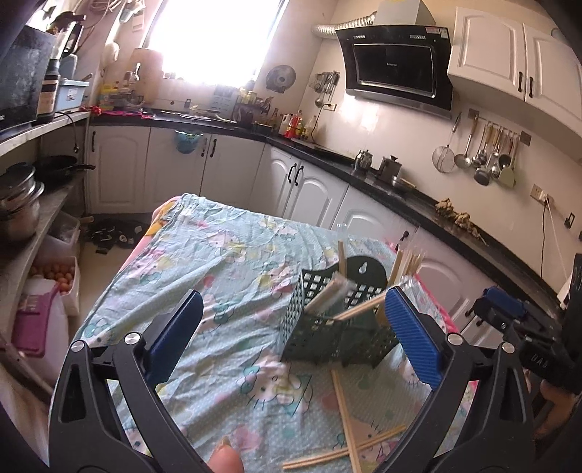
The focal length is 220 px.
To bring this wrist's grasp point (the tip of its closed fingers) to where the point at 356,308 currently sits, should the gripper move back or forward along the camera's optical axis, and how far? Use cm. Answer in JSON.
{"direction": "forward", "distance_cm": 12.3}

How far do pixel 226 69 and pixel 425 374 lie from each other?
7.213 ft

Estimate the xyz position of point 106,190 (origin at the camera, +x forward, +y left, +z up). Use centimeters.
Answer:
(105.5, 117.2, 26.6)

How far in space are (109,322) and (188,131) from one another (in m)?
1.288

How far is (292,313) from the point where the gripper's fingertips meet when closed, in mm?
176

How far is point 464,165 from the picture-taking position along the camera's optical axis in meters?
0.963

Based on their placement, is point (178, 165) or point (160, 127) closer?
point (160, 127)

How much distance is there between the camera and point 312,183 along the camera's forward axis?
3.975 feet

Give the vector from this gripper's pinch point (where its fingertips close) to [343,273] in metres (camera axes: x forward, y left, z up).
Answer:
(0.164, -0.071, -0.021)

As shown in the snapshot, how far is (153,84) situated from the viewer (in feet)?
4.060

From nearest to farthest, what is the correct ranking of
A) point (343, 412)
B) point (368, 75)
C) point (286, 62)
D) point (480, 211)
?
1. point (343, 412)
2. point (480, 211)
3. point (368, 75)
4. point (286, 62)

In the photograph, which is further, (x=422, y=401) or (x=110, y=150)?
(x=110, y=150)

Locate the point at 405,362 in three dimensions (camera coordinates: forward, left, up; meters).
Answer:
(0.329, -0.215, -0.245)

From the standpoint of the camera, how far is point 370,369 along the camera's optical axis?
306 mm

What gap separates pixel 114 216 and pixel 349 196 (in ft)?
4.836

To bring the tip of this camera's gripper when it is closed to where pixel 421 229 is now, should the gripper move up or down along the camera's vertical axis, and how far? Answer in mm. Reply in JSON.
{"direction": "up", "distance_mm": 46}

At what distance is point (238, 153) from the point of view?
58.21 inches

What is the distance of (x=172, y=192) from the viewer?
4.444ft

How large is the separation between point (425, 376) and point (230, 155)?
5.203 ft

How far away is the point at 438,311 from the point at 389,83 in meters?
1.433

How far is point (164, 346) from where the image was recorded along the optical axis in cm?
6.6

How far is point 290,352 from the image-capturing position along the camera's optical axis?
0.932 feet

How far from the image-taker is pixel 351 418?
22.0 cm

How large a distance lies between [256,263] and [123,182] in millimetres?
1232

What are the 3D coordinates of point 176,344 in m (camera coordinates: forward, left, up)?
(0.075, 0.046, -0.046)

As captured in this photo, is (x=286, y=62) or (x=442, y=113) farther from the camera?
(x=286, y=62)

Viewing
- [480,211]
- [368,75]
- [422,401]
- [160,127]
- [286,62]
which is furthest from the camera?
[286,62]
